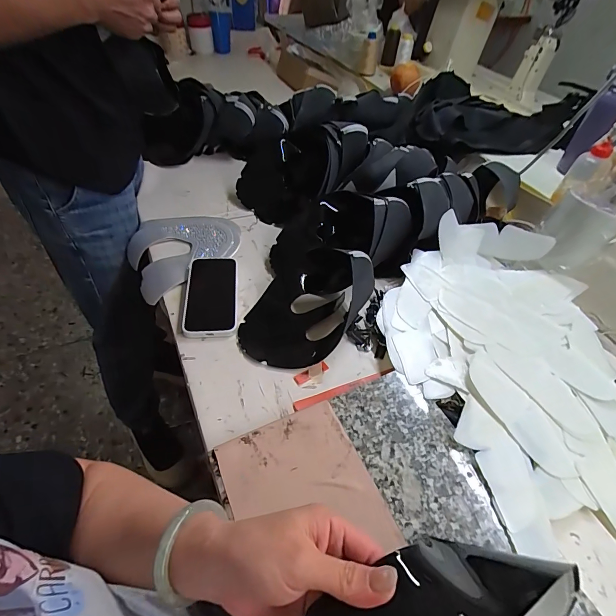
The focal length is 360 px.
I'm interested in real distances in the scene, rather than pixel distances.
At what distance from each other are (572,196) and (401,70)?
0.731 meters

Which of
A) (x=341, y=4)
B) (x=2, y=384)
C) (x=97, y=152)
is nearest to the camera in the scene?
(x=97, y=152)

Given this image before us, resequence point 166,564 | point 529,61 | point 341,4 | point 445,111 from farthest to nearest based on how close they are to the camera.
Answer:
point 341,4
point 529,61
point 445,111
point 166,564

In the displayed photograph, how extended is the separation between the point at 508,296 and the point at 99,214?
2.340 ft

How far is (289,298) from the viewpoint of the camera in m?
0.595

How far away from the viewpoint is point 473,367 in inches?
19.28

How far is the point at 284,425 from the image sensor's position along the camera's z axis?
0.434 meters

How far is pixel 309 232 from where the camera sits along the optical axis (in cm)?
66.5

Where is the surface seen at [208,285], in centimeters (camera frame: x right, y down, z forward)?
(-17.9, -4.0, 65.2)

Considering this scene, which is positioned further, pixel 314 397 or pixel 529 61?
pixel 529 61

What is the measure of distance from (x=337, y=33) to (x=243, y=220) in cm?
108.1

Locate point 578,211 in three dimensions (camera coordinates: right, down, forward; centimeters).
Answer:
(41.7, -14.9, 56.1)

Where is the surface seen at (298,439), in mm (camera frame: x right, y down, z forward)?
(-11, 154, 425)

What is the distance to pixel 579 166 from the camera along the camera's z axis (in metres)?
0.662

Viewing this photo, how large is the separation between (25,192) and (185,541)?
25.71 inches

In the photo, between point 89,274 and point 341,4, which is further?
point 341,4

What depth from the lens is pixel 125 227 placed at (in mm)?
706

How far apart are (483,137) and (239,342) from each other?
75.3 centimetres

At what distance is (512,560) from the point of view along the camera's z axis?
267mm

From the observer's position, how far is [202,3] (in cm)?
151.0

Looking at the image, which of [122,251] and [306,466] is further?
[122,251]

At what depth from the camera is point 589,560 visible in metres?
0.380

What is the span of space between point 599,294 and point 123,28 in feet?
2.830
